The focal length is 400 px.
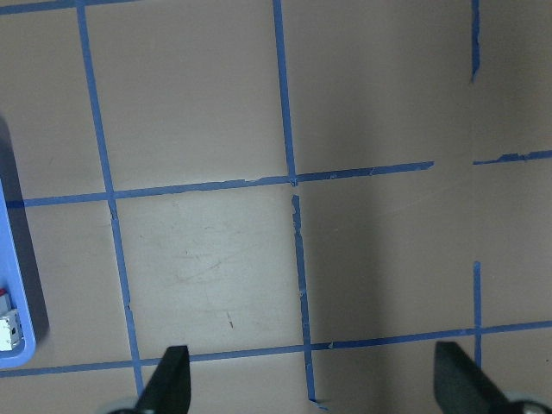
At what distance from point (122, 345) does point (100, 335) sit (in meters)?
0.03

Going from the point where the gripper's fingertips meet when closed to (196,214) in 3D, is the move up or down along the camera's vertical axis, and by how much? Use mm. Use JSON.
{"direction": "up", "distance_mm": 50}

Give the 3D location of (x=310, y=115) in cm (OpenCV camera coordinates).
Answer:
(4.2, -11.9, 51.0)

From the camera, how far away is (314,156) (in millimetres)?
519

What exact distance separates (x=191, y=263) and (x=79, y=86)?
26.5cm

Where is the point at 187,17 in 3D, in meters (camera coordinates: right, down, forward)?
(-0.111, -0.234, 0.489)

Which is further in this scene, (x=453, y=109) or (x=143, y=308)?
(x=143, y=308)

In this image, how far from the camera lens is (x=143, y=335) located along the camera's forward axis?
21.83 inches

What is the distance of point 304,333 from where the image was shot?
558 millimetres

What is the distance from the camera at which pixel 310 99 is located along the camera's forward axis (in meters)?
0.51

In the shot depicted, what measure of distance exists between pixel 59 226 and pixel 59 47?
227 mm

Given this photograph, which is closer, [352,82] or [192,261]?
[352,82]

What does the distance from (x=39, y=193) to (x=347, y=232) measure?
40.7cm

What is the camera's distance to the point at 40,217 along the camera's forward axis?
1.725 feet

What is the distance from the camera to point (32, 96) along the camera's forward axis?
501 millimetres

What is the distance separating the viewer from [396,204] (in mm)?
531

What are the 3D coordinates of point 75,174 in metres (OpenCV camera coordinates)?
(-0.262, -0.044, 0.517)

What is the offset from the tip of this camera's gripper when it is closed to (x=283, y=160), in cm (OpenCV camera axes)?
(-0.6, -12.0, 35.9)

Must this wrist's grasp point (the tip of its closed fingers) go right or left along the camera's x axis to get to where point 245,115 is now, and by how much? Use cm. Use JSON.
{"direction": "left", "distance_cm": 5.4}

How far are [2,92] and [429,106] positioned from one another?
1.770 feet

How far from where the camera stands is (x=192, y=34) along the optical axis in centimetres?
49.2

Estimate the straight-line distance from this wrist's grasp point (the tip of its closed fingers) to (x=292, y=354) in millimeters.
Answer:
429

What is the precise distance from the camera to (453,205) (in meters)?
0.53

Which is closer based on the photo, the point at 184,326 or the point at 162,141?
the point at 162,141

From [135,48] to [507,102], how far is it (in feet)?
1.56
